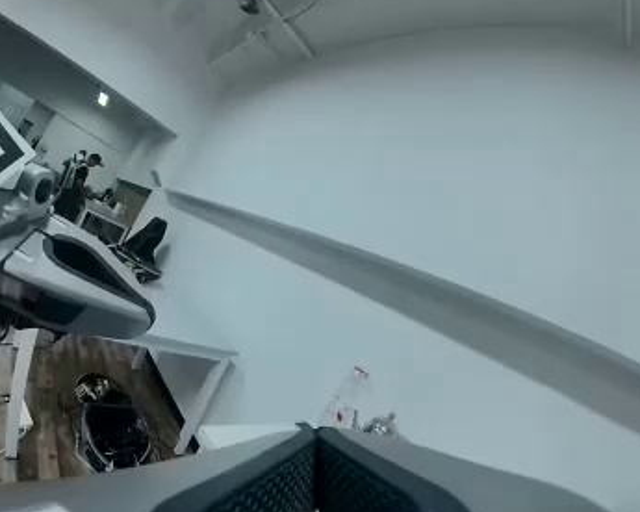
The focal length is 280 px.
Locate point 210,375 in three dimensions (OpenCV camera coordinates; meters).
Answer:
(-0.626, 0.665, 1.436)

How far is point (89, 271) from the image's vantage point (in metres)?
0.177

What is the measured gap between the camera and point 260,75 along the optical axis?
10.683 feet

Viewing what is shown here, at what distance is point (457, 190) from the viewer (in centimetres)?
104.6

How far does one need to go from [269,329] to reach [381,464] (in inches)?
59.44

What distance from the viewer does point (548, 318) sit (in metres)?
0.669

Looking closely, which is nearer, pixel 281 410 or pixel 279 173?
pixel 281 410

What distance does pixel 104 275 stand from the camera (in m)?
0.178

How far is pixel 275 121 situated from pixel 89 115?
4432mm

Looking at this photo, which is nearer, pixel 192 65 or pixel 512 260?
pixel 512 260

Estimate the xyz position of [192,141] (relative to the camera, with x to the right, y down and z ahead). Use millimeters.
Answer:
(-1722, -1580, 3574)

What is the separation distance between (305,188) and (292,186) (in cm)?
12.7

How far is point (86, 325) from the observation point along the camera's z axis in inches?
5.53

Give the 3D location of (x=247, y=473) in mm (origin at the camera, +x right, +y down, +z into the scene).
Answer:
(-22, 63, 66)

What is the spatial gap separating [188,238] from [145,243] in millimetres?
457

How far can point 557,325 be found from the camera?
2.128 ft

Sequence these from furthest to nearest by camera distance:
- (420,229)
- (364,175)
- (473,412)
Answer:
1. (364,175)
2. (420,229)
3. (473,412)

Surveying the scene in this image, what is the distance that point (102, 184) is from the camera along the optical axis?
15.287 ft

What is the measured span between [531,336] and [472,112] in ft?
3.375

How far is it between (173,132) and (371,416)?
4211 millimetres

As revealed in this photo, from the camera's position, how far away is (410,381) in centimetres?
96.2

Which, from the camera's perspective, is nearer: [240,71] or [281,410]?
[281,410]

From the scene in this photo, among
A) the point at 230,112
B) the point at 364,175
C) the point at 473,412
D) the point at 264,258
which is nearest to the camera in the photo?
the point at 473,412
